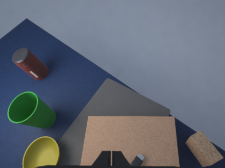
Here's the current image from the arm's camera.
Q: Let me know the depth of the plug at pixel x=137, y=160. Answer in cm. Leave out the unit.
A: 37.4
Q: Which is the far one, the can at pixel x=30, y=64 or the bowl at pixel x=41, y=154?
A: can
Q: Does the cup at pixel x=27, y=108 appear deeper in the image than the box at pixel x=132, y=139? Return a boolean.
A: true
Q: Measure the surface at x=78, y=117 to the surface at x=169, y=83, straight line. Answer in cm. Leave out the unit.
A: 83.5
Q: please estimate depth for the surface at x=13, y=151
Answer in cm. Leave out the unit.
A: 51.0
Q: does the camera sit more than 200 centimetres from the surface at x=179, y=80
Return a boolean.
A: false
